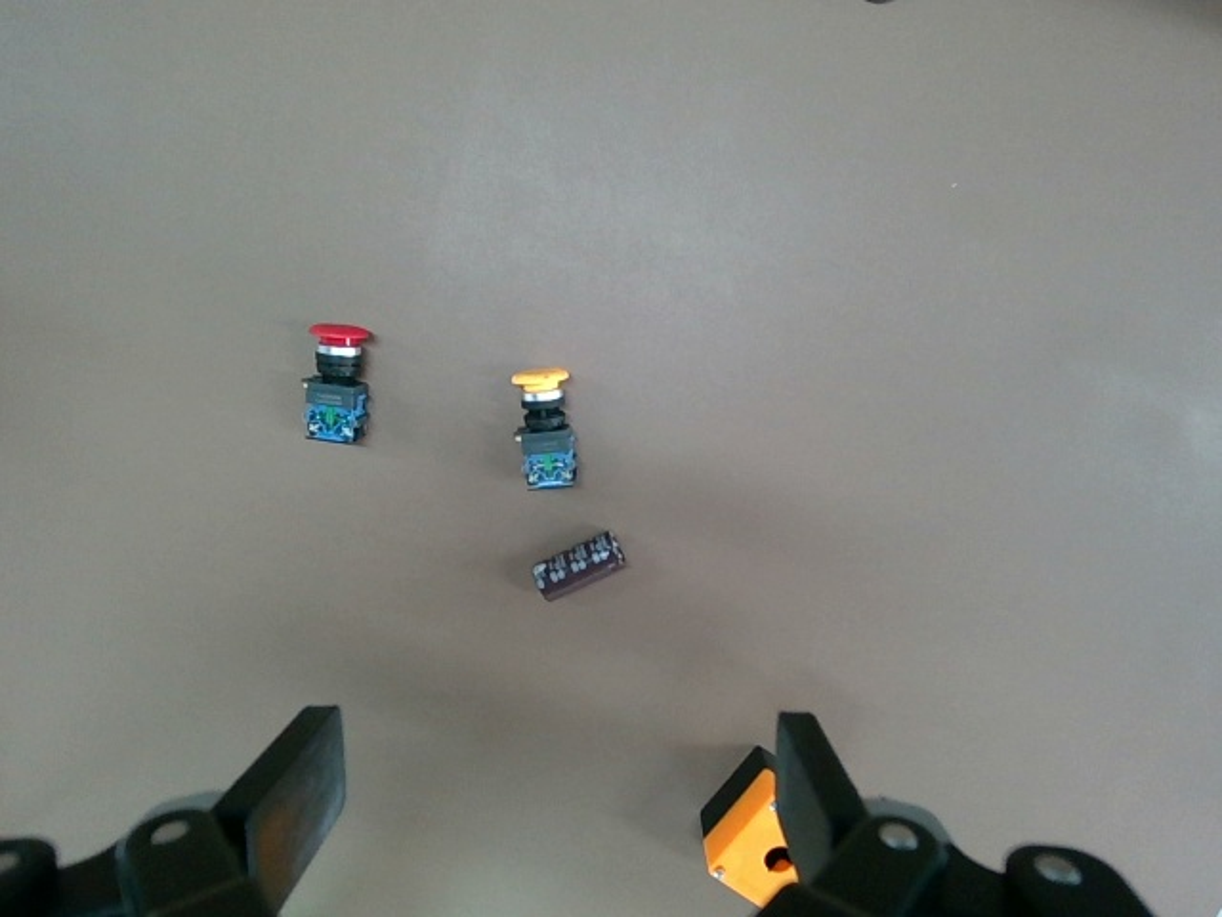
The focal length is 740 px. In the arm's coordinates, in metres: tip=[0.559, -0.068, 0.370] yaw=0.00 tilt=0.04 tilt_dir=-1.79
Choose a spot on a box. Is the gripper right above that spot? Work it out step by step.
Box: pixel (745, 839)
Going straight down, the gripper lands at: (599, 465)
Error right in the picture ≈ 0.097 m
Error up in the picture ≈ -0.253 m
Picture right, in the arm's axes = (cos(yaw), sin(yaw)) = (cos(0.00), sin(0.00)) = (1.000, 0.000)
Picture up, in the arm's axes = (-sin(yaw), cos(yaw)) = (0.000, 1.000)
Move = error right · picture right + error up · picture up = 0.097 · (1.000, 0.000) + (-0.253) · (0.000, 1.000) = (0.097, -0.253) m
Goal = tip + move = (0.559, -0.068) + (0.097, -0.253) = (0.656, -0.321) m
Distance to move = √(0.097² + (-0.253)²) = 0.271 m
Lined up (within 0.02 m)? 0.271 ≥ 0.02, so no
